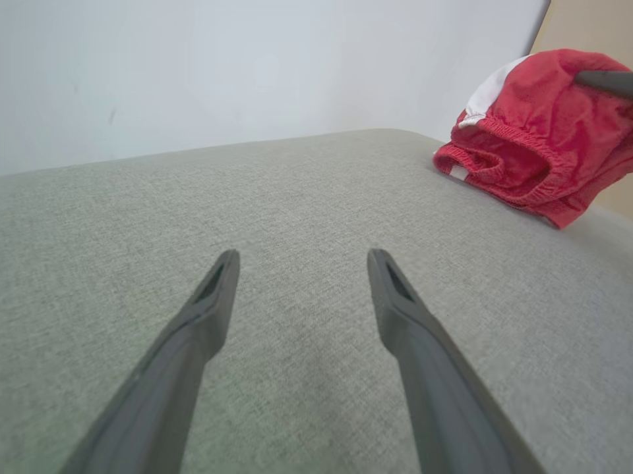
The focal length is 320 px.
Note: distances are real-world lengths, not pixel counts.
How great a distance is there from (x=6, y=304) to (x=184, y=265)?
0.068m

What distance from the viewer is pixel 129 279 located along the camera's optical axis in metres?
0.132

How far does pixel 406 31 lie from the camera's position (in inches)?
22.84

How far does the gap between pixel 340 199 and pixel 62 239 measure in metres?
0.179

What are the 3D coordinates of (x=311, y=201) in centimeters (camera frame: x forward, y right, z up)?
(23.7, -0.4, 2.7)

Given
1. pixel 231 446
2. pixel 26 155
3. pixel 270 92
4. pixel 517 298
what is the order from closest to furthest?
pixel 231 446
pixel 517 298
pixel 26 155
pixel 270 92

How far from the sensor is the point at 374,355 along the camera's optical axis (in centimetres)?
12.7

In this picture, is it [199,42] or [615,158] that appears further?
[199,42]

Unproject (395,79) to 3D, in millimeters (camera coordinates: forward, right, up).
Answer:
(620, 150, 301)

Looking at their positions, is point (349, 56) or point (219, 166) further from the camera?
point (349, 56)

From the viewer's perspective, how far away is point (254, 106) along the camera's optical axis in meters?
0.489

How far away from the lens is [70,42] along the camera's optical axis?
1.042 feet

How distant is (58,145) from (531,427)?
0.481 meters

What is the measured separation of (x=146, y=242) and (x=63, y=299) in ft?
0.157

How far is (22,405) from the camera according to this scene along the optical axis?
0.268 ft

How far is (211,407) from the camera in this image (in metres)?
0.096

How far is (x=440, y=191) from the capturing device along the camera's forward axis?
0.306 metres

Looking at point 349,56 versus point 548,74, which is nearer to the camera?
point 548,74

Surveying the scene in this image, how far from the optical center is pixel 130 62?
363 millimetres

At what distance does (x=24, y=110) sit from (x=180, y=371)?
1.342 ft

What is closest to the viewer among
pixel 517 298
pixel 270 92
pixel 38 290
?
pixel 38 290

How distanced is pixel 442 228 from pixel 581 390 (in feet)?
0.410

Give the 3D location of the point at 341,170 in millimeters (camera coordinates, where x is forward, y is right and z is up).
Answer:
(312, 24, 65)
